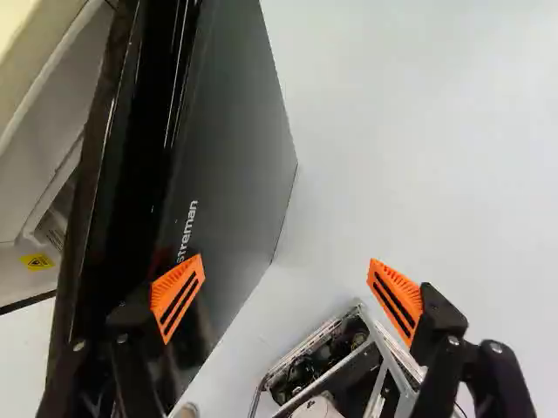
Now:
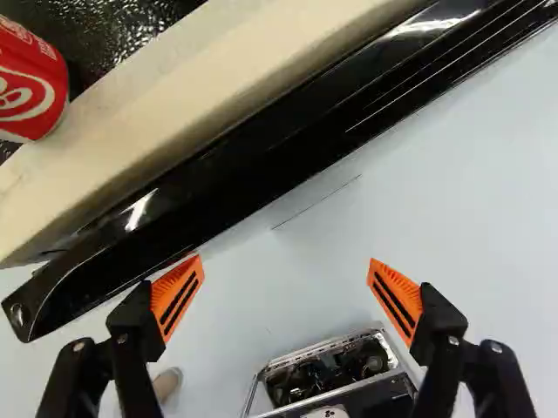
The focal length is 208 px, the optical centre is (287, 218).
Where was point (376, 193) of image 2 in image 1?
[317, 179]
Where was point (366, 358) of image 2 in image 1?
[351, 338]
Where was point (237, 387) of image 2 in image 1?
[251, 402]
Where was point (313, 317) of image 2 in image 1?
[298, 313]
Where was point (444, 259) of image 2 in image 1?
[400, 219]
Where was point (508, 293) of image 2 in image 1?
[473, 231]
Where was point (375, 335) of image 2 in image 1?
[355, 312]
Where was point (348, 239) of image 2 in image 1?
[305, 229]
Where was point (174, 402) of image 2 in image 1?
out of view
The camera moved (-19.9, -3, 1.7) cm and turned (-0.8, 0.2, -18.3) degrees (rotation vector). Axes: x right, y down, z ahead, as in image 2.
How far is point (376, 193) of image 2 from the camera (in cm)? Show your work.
Match in image 1: (317, 179)
Lens distortion: small
Corrected for the turn = (317, 179) rotated by (0.8, -0.2, 18.3) degrees = (328, 187)
Parallax in x = 328 - 376 = -48 px
Pixels from centre = 328 - 287 = 41 px
Depth = (focal length × move right - pixels from centre × move ahead) / parallax = (208 × (-19.9) - 41 × 1.7) / (-48) = (-4139.2 - 69.7) / (-48) = -4208.9 / (-48) = 87.7 cm
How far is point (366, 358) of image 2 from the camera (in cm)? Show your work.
Match in image 1: (351, 338)
Lens distortion: small
Corrected for the turn = (351, 338) rotated by (0.8, -0.2, 18.3) degrees = (310, 348)
Parallax in x = 310 - 366 = -56 px
Pixels from centre = 310 - 287 = 23 px
Depth = (focal length × move right - pixels from centre × move ahead) / parallax = (208 × (-19.9) - 23 × 1.7) / (-56) = (-4139.2 - 39.1) / (-56) = -4178.3 / (-56) = 74.6 cm
